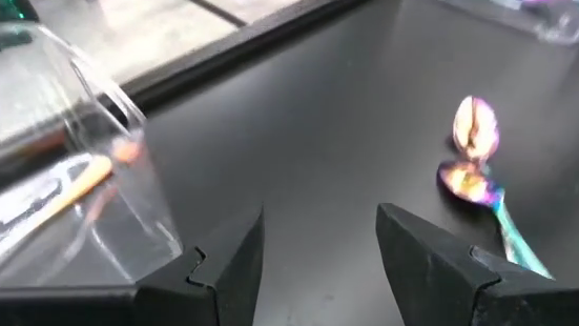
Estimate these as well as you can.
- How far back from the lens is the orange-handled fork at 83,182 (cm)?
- Looks like 25.2 cm.
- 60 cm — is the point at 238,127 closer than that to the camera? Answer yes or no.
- yes
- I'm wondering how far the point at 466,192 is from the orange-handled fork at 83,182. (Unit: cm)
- Roughly 27.5 cm in a straight line.
